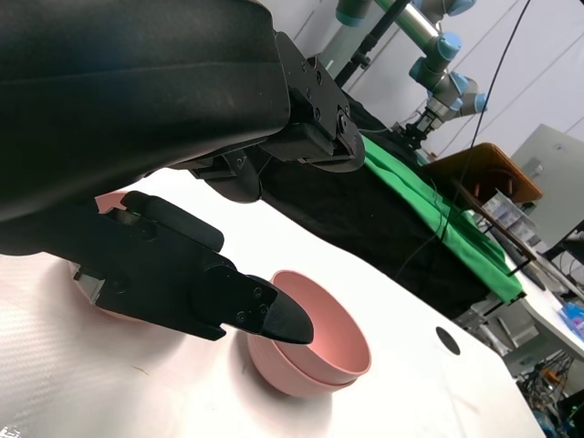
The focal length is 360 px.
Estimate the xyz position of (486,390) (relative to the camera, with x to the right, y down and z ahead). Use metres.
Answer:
(0.330, 0.298, 0.624)

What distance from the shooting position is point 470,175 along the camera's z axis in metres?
1.14

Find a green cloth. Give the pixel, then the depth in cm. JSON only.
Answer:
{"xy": [429, 210], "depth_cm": 97.8}

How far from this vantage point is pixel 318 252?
1.970ft

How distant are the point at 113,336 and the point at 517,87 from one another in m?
2.39

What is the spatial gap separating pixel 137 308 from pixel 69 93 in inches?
2.43

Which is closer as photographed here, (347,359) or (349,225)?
(347,359)

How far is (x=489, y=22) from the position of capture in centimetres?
192.0

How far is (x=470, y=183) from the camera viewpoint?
114.8 cm

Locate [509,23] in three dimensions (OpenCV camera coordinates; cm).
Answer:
(113.7, -104.9, 191.5)

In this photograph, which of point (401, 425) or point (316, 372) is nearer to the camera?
point (316, 372)

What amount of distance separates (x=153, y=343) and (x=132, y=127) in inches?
10.48

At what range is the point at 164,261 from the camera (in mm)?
104

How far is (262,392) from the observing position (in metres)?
0.32

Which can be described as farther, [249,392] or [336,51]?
[336,51]

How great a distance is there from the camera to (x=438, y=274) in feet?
3.37

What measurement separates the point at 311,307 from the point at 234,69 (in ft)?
1.10

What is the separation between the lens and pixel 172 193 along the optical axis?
0.45 meters
